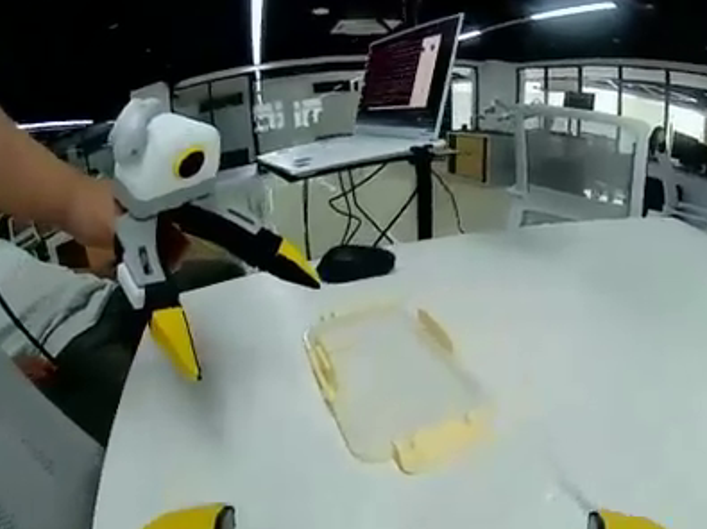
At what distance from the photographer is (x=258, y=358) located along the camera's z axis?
1.116 ft

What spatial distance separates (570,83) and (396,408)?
5.627 m

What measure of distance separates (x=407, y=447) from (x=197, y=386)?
0.200m

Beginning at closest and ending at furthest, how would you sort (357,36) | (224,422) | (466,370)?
(224,422) < (466,370) < (357,36)

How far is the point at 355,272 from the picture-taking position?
1.542 feet

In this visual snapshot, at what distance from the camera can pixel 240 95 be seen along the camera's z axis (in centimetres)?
493.6

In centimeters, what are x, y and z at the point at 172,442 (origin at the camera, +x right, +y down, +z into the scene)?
(-14.6, 13.0, 24.6)

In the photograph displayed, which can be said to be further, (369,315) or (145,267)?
(369,315)

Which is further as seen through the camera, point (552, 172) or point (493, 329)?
point (552, 172)

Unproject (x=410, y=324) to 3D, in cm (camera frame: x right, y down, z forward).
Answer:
(5.6, 5.9, 36.3)

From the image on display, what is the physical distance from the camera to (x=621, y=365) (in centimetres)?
26.0

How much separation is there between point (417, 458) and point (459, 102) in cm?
594.6

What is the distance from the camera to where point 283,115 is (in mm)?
4986

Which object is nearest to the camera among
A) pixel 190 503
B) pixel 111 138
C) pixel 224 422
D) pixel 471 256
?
pixel 190 503

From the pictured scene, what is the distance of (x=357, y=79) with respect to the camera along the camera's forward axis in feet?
15.880

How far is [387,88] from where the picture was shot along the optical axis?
28.47 inches

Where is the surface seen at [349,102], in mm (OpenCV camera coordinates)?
(-104, -2264, 4921)

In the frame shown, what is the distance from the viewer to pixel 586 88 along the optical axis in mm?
4055

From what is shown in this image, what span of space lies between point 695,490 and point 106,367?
82.1cm

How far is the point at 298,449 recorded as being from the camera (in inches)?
9.16

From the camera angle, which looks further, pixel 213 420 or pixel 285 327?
pixel 285 327

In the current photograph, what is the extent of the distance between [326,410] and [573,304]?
0.943ft

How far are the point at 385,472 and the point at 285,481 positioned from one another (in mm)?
65
